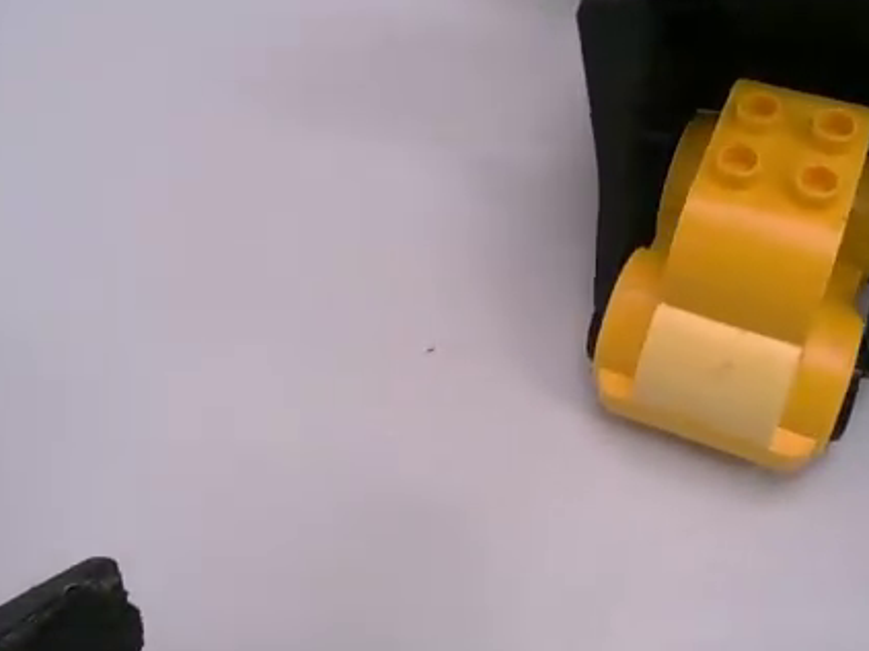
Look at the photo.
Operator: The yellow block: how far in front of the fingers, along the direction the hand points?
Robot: 8.5 cm
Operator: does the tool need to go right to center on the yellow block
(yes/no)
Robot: yes
